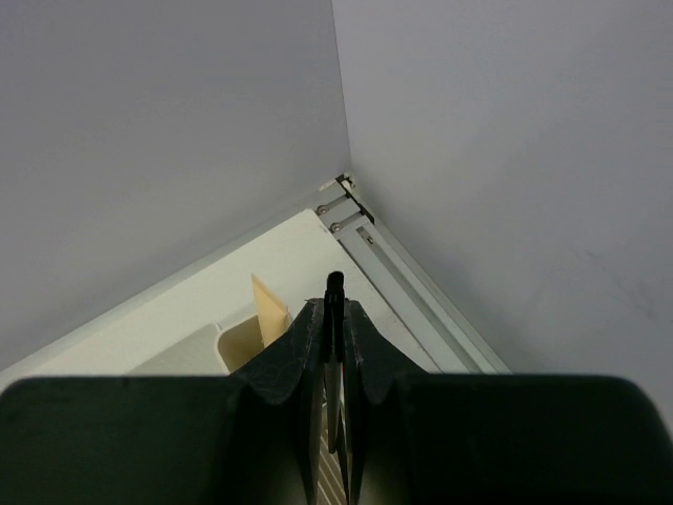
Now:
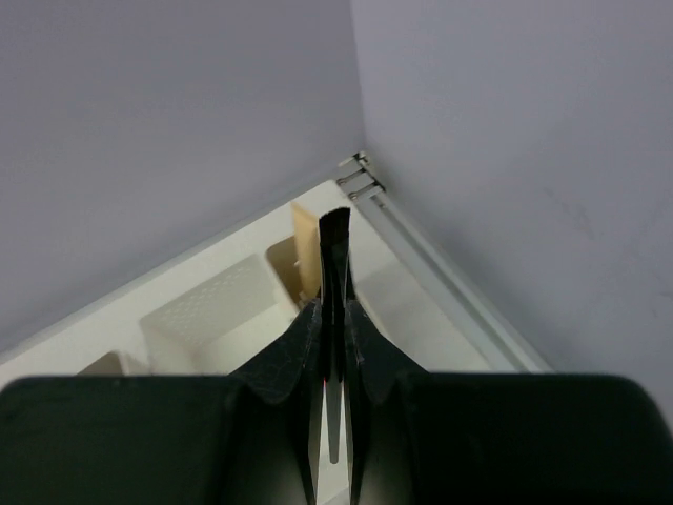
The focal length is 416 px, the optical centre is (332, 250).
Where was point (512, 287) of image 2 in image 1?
[529, 351]
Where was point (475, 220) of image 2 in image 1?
[485, 270]
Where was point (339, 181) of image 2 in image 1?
[319, 209]
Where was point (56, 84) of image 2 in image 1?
out of view
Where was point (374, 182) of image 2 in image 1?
[361, 210]
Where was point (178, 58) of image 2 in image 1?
[105, 70]
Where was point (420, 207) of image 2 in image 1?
[414, 243]
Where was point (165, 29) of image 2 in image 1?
[83, 32]
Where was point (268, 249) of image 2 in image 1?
[223, 336]
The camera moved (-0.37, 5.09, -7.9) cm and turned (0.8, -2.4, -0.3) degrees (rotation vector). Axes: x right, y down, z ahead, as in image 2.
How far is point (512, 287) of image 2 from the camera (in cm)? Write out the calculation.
In image 1: (529, 351)
Lens distortion: small
Without the rotation = (529, 351) rotated by (-0.8, 2.4, 0.3) degrees = (551, 360)
Disparity in y = 360 - 287 = 73 px
Pixels from centre = 360 - 250 = 110 px
Depth = (focal length * move down - pixels from centre * move ahead) / disparity = (416 * 5.09 - 110 * (-7.9)) / 73 = (2117.44 - (-869)) / 73 = 2986.44 / 73 = 40.9 cm
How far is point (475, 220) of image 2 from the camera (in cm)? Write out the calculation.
In image 1: (485, 270)
Lens distortion: small
Without the rotation = (485, 270) rotated by (-0.8, 2.4, 0.3) degrees = (505, 277)
Disparity in y = 277 - 220 = 57 px
Pixels from centre = 277 - 250 = 27 px
Depth = (focal length * move down - pixels from centre * move ahead) / disparity = (416 * 5.09 - 27 * (-7.9)) / 57 = (2117.44 - (-213.3)) / 57 = 2330.74 / 57 = 40.9 cm
